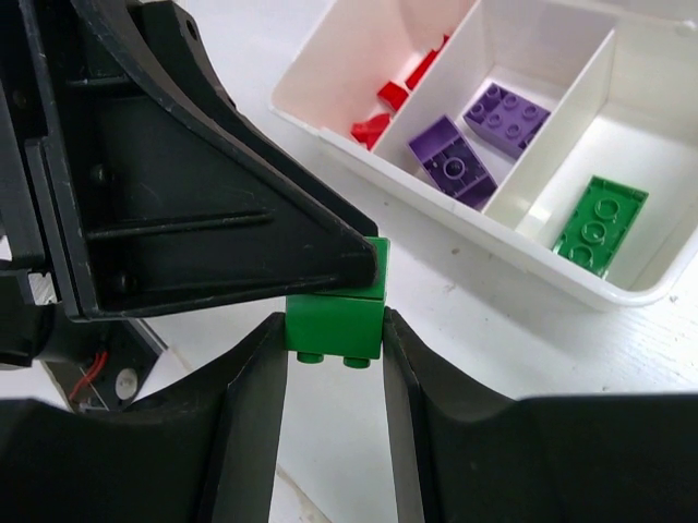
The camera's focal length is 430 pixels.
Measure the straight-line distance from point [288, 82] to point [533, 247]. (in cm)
I get 20.4 cm.
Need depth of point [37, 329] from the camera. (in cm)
It's roughly 37.6 cm from the lens.
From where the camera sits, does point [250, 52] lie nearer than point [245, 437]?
no
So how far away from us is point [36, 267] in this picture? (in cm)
Its depth is about 11.3 cm.
